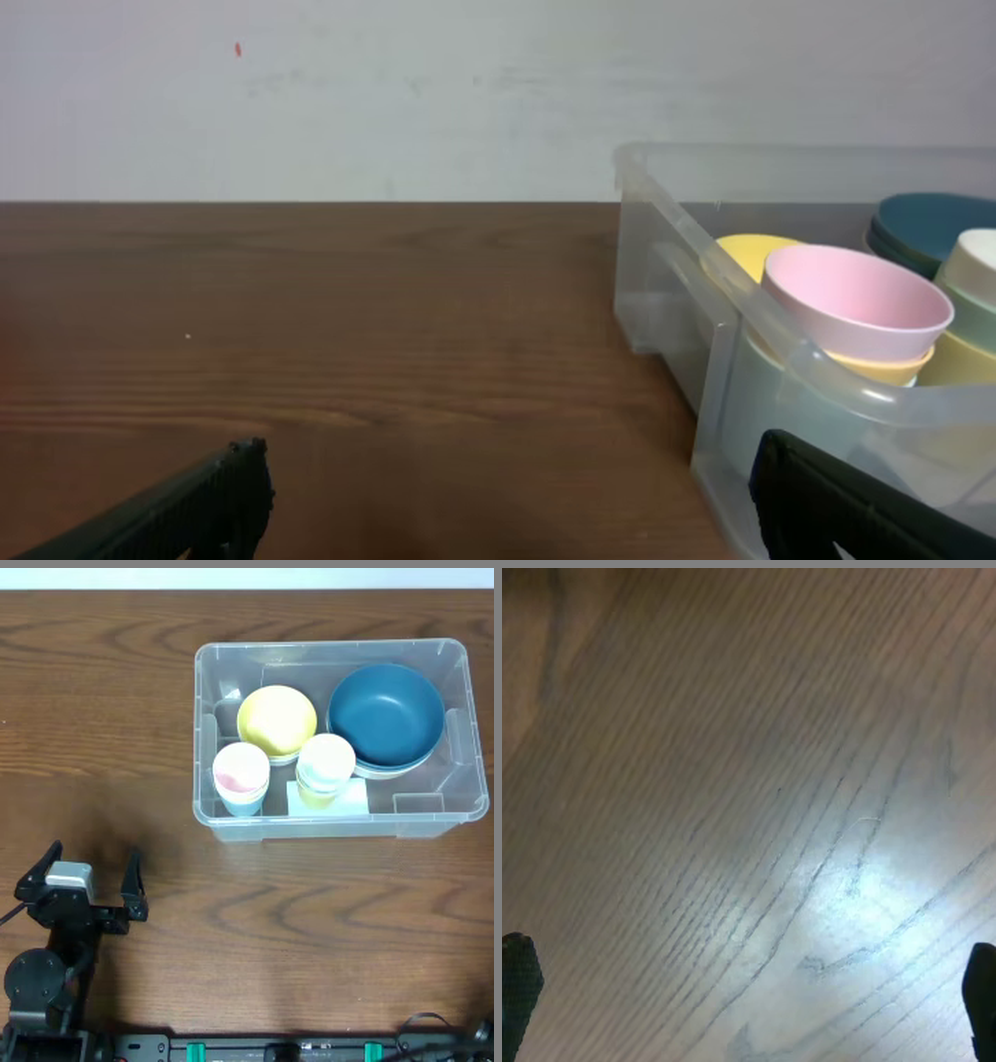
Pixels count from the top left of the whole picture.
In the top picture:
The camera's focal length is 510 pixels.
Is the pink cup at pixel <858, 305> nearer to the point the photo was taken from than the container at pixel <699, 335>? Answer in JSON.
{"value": true}
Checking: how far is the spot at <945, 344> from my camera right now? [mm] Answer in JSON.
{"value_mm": 264}
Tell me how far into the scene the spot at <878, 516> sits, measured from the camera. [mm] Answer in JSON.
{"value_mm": 64}
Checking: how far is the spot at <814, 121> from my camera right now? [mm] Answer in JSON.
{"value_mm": 594}
